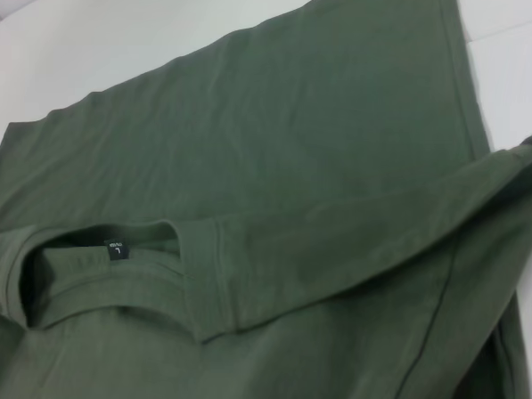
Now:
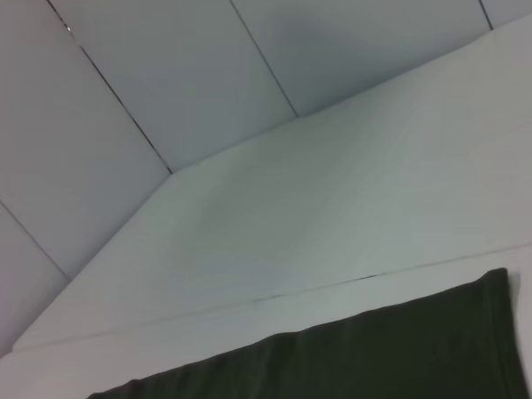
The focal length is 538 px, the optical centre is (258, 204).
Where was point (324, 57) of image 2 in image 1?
out of view
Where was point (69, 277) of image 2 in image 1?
out of view
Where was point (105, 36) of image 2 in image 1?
out of view
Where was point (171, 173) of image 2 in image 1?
[0, 20]
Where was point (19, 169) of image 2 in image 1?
out of view
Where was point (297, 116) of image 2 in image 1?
out of view
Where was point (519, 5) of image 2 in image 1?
out of view
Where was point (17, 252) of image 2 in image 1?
out of view
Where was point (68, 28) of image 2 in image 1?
out of view
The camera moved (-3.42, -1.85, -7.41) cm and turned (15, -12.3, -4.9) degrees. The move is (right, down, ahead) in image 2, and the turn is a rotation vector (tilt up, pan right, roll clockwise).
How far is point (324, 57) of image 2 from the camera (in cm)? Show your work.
Same point in image 1: out of view, so can't triangulate
Depth ≈ 100.5 cm
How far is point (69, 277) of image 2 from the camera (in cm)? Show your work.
Same point in image 1: out of view, so can't triangulate
Depth ≈ 108.5 cm
